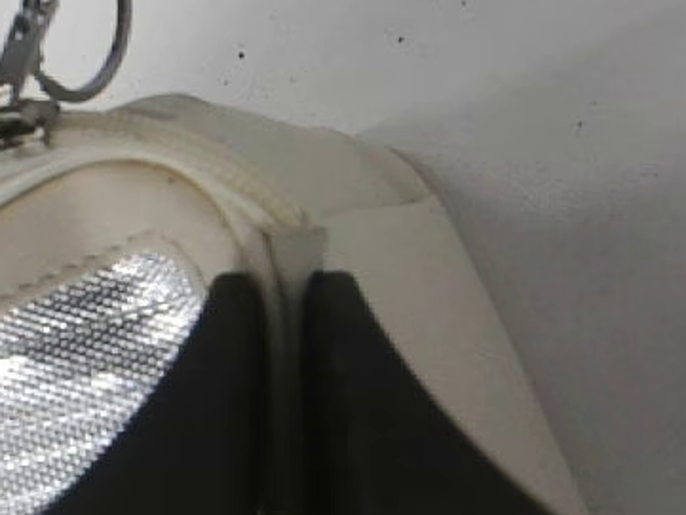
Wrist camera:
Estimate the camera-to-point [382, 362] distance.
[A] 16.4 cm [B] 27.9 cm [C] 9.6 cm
C
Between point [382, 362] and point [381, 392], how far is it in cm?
0.6 cm
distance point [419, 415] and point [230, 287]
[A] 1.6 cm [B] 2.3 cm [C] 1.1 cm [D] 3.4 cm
D
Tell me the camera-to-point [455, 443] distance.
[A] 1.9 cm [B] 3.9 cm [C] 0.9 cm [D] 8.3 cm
D
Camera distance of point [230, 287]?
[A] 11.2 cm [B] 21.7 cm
A
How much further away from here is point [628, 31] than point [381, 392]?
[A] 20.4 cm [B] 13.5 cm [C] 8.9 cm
B
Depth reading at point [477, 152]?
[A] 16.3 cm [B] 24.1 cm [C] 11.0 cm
B
